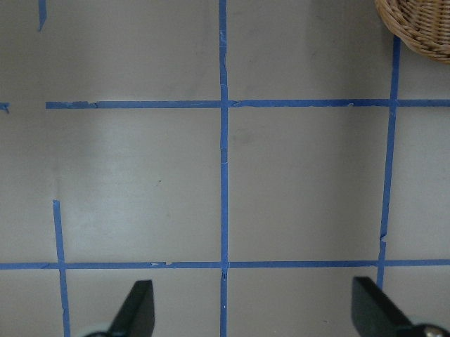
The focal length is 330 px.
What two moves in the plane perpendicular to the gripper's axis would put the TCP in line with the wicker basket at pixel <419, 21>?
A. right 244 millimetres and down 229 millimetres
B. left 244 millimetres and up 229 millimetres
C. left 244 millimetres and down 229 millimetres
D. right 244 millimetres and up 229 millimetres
D.
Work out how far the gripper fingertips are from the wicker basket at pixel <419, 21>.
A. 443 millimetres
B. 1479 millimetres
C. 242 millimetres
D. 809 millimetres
A.
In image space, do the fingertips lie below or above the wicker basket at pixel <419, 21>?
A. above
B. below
B.
